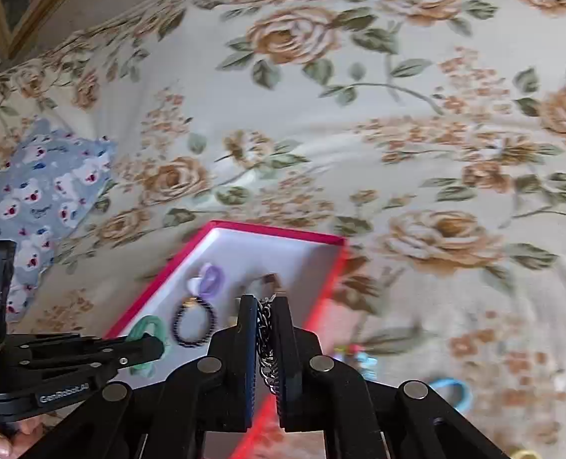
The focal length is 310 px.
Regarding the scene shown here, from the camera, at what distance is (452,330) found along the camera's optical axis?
9.73 inches

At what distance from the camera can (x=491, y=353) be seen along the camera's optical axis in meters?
0.212

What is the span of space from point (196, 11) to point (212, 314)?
595 mm

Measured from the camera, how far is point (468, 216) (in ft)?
1.135

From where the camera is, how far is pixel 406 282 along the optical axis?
0.311 m

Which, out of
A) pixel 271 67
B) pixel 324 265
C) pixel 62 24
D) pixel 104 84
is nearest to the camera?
pixel 324 265

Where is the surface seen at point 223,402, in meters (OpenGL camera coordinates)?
(-0.014, -0.043, -0.067)

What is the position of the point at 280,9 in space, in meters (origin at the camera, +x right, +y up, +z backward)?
(0.004, 0.425, -0.483)

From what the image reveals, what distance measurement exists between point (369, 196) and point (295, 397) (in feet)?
1.313

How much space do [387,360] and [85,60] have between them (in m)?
1.068

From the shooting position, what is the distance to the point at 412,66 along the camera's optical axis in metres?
0.454

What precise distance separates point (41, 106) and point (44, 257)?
0.505 meters

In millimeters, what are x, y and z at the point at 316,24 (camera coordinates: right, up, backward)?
(70, 378, -476)

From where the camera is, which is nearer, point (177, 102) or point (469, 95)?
point (469, 95)

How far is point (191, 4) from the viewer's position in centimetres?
51.8

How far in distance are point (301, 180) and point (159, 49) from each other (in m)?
0.441

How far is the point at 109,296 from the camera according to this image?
0.428 metres

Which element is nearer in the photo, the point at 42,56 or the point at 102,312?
the point at 102,312

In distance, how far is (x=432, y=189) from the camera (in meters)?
0.409

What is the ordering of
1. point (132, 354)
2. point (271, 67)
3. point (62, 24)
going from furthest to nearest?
point (62, 24), point (271, 67), point (132, 354)

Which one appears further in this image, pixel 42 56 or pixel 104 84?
pixel 42 56

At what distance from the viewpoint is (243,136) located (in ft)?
1.912

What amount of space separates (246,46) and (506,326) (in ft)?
1.982
